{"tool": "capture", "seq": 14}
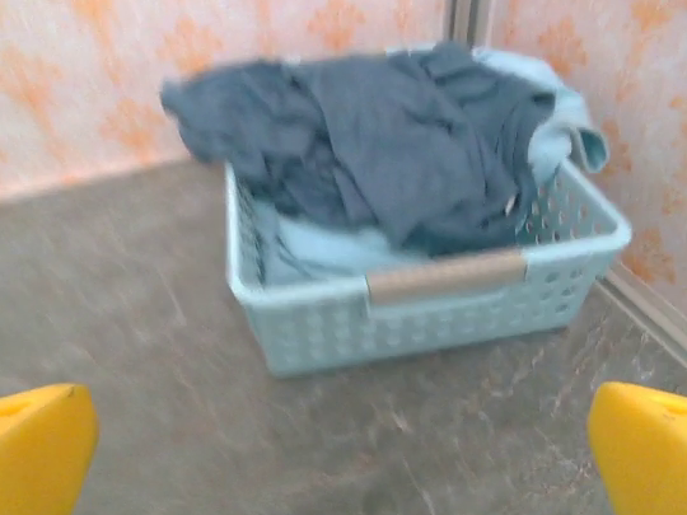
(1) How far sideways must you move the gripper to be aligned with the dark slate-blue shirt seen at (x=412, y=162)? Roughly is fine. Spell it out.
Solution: Five centimetres right
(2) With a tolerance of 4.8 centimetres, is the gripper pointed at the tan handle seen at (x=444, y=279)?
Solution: No
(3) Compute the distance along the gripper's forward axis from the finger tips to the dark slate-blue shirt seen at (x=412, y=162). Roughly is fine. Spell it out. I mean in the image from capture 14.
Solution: Twenty-six centimetres
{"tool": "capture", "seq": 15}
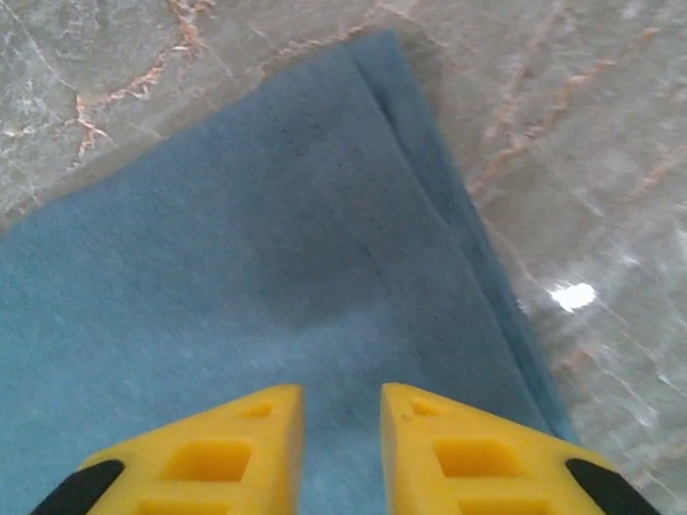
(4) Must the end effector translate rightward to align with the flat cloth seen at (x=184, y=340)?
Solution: No
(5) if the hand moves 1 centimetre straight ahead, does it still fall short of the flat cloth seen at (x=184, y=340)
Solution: Yes
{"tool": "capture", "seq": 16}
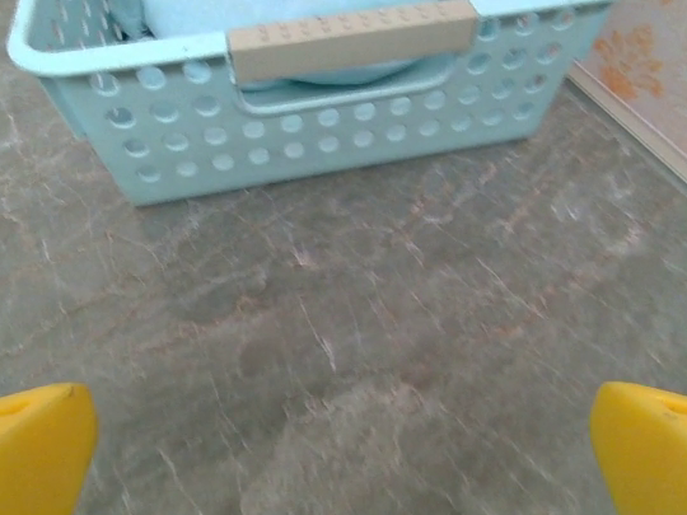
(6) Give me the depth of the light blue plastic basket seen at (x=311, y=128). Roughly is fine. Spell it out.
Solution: Twenty centimetres
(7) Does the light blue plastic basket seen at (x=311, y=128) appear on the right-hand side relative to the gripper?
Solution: No
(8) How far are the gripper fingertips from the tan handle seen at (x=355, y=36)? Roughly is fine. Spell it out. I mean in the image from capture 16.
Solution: Eleven centimetres
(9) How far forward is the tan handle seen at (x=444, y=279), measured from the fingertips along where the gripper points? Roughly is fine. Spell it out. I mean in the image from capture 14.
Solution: Thirteen centimetres
